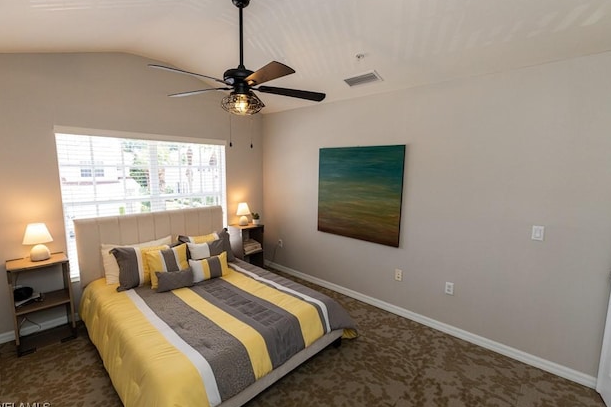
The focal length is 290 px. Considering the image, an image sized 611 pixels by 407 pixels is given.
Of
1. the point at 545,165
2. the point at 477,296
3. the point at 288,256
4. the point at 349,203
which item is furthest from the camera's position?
the point at 288,256

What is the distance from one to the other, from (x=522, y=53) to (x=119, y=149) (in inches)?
157

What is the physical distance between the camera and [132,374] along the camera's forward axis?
1.77m

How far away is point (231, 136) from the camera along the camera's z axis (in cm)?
427

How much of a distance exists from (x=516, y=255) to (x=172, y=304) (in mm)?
3039

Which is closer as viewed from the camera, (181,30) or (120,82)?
(181,30)

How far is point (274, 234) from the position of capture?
4.74 metres

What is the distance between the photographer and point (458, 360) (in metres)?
2.57

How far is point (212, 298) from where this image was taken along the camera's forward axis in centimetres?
259

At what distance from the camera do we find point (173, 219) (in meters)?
3.53

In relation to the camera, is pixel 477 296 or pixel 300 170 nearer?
pixel 477 296

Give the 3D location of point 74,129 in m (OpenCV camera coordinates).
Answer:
(-2.35, -0.75, 2.90)

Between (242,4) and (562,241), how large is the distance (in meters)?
3.07

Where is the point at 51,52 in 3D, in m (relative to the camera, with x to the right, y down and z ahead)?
(-2.42, -1.44, 2.72)

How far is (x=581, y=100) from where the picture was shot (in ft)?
7.24

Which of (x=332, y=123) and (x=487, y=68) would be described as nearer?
(x=487, y=68)

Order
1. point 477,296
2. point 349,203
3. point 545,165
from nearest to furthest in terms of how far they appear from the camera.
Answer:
point 545,165, point 477,296, point 349,203

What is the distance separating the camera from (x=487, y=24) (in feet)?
6.71

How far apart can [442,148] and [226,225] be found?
3119 millimetres

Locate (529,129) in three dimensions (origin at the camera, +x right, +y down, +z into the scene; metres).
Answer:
(1.86, -0.61, 2.42)

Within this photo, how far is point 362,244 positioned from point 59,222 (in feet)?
10.9

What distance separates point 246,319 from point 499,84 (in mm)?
2906

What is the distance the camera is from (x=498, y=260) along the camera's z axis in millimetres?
2653
